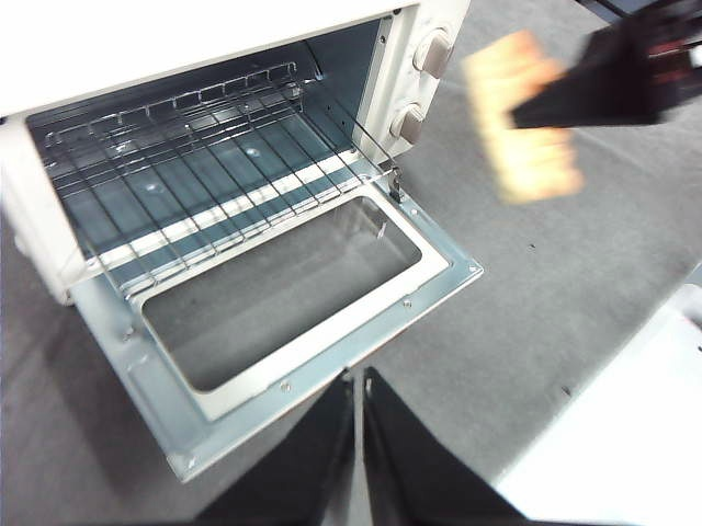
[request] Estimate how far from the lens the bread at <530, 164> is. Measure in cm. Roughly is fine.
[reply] 32 cm.
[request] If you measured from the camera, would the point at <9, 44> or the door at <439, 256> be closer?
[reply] The point at <9, 44>.
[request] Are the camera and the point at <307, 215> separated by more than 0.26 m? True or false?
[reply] True.
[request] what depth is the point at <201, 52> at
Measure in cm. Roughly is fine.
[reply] 27 cm.
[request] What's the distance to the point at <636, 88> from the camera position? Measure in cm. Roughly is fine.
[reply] 26 cm.
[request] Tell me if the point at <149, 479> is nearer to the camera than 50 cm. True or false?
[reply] True.
